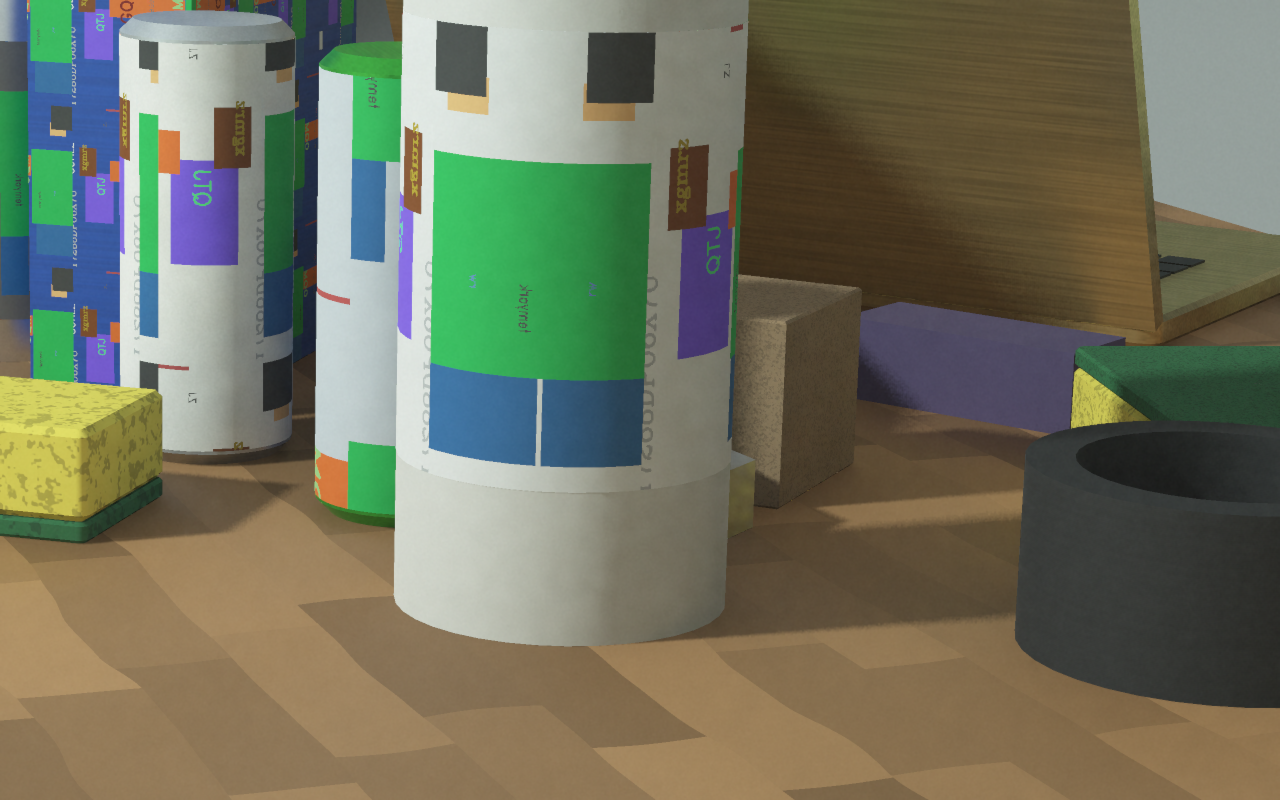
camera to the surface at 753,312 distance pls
951mm.
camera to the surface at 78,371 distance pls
1038mm.
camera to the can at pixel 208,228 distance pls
963mm.
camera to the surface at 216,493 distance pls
949mm.
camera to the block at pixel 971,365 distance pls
1074mm.
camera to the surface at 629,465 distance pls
803mm.
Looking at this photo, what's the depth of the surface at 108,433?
898mm.
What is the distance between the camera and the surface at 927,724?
759mm.
